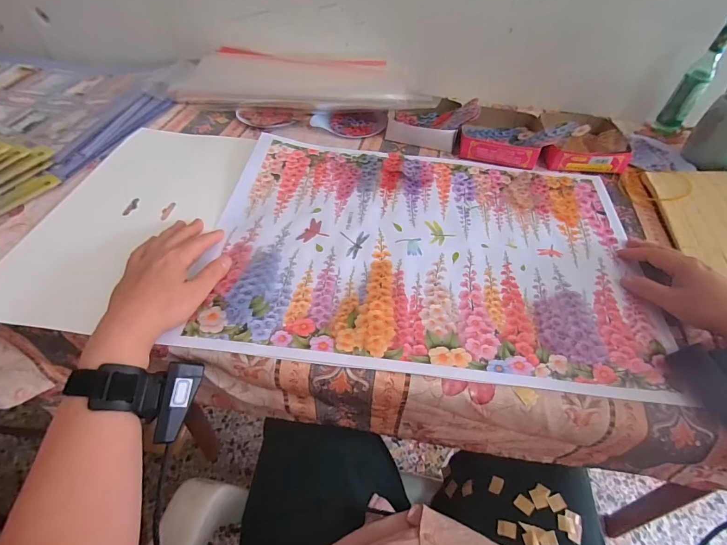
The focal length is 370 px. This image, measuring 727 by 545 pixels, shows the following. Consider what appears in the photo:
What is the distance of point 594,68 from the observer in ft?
2.202

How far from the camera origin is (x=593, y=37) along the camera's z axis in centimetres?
63.9

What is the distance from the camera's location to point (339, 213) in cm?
47.4

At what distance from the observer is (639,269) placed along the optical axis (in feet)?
1.397

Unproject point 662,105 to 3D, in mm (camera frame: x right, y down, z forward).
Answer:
(544, -303, 649)

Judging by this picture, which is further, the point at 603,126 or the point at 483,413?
the point at 603,126

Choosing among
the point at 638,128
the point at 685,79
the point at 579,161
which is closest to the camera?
the point at 579,161

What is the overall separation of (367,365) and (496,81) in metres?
0.610

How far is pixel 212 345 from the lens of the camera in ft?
1.170

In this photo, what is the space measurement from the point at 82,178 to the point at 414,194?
0.435 metres

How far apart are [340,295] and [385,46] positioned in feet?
1.728

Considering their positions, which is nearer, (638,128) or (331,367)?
(331,367)

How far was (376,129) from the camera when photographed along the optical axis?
1.994ft

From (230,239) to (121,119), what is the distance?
1.097 feet

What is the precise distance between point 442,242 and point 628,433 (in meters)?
0.263

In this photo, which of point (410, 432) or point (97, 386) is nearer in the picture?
point (97, 386)

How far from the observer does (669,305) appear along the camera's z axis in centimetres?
36.7

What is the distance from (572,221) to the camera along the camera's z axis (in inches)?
18.69

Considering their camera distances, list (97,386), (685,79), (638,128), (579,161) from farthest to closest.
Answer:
(638,128), (685,79), (579,161), (97,386)

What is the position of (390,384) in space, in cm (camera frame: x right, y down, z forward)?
(2.5, 10.5, 34.0)

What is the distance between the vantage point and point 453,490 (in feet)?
1.644

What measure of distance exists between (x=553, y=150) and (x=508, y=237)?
196mm

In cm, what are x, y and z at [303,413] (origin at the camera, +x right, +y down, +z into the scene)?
(-6.5, 15.5, 40.5)
